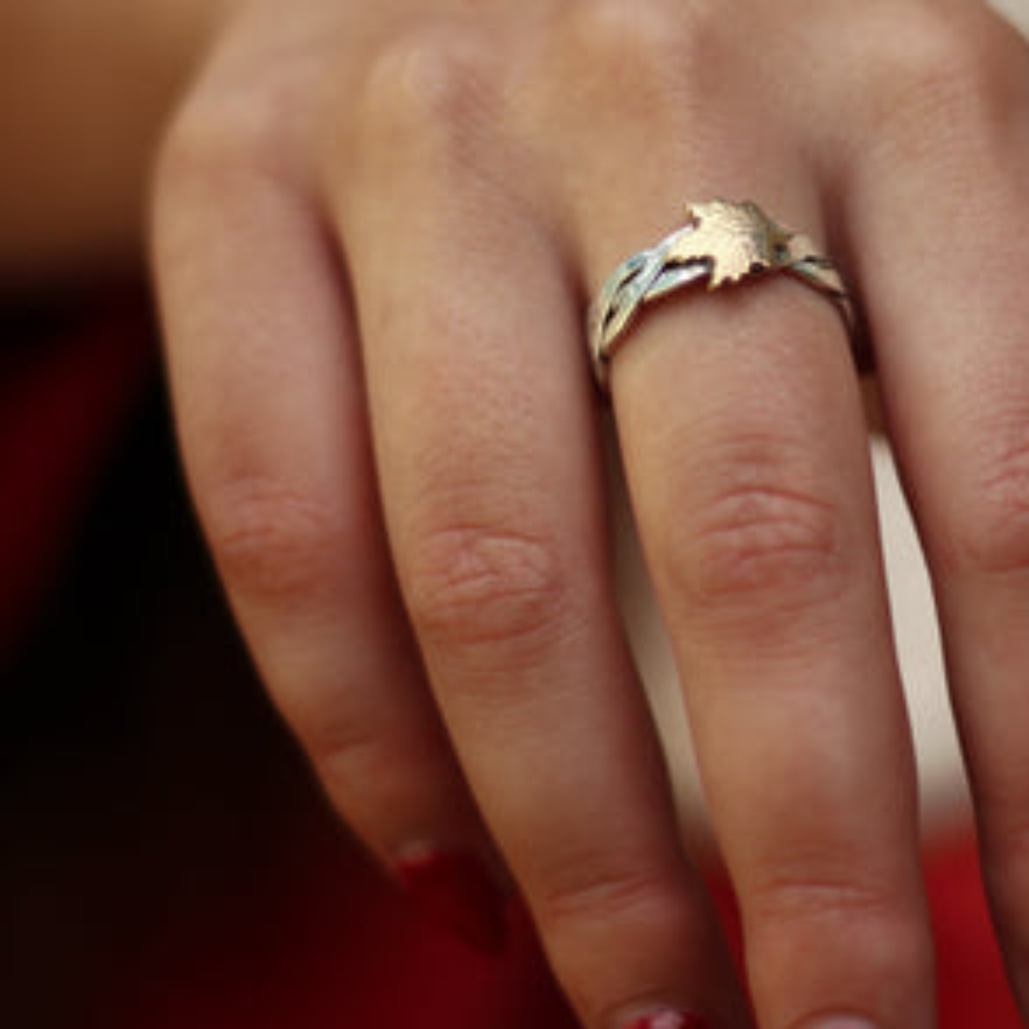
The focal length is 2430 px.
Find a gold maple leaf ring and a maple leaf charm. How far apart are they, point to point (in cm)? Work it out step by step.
Gold maple leaf ring: at (708, 267), depth: about 16.9 cm
Maple leaf charm: at (729, 239), depth: about 17.0 cm
Gap across the image: about 0.2 cm
Depth gap = 17.0 - 16.9 = 0.1 cm
Distance = sqrt(gap across the image^2 + depth gap^2) = sqrt(0.2^2 + 0.1^2) = 0.2 cm
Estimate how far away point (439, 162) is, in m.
0.180
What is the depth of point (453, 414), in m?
0.173
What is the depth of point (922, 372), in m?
0.174
